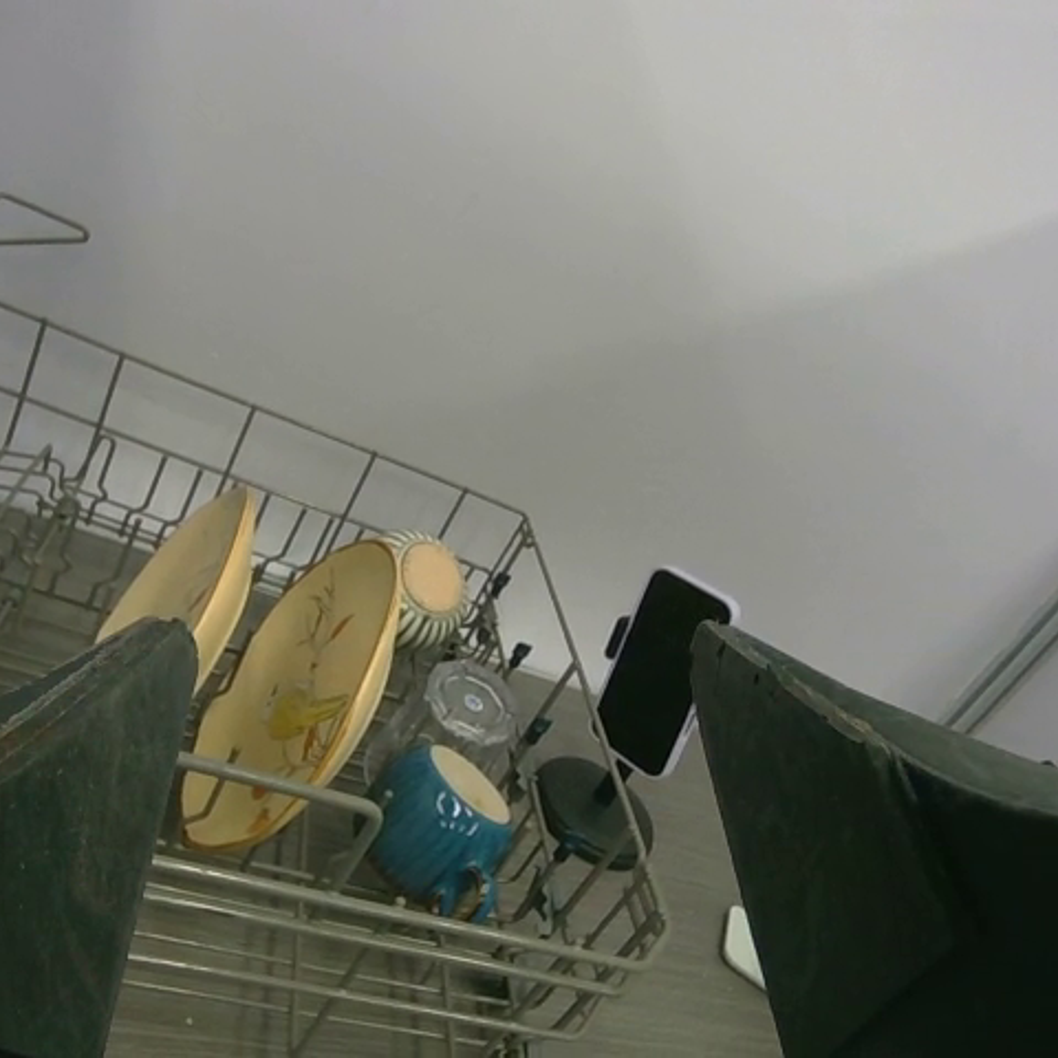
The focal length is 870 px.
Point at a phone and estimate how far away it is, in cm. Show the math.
Position in the image: (646, 699)
Opposite edges: (624, 762), (698, 582)
Size in the image = √((698 − 624)² + (762 − 582)²) = 195 px
Real size ≈ 14.9 cm
Distance from the camera = focal length × real size ÷ size in the image = 870 × 14.9 ÷ 195 = 66.5 cm
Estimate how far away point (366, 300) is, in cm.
71.5
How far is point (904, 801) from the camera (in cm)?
8.1
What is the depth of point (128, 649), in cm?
12.3
